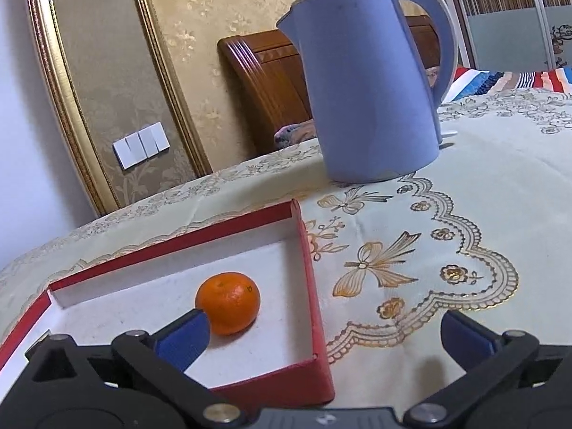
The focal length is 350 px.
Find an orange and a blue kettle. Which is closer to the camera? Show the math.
Orange: pixel (229, 298), depth ≈ 21.5 cm
Blue kettle: pixel (373, 100), depth ≈ 36.8 cm
Depths: 21.5 < 36.8
Closer to the camera: orange
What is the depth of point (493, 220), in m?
0.26
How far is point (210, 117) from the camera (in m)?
1.18
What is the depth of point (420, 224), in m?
0.28
